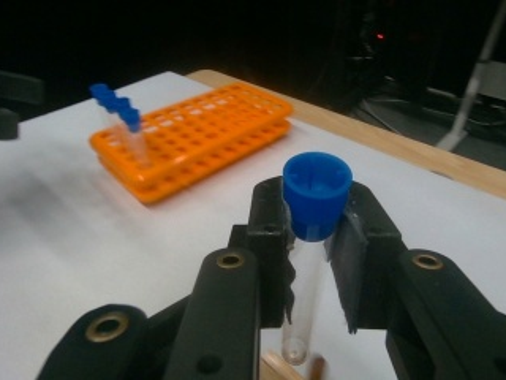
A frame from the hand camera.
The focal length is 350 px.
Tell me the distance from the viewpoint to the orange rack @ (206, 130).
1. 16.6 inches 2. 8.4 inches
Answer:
1
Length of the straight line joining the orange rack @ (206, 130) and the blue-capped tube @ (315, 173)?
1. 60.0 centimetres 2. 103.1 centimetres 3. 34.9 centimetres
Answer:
3
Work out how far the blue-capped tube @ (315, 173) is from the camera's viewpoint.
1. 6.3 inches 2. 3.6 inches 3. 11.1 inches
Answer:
2
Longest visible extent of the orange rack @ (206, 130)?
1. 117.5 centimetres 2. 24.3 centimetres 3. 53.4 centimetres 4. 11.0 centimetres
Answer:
2
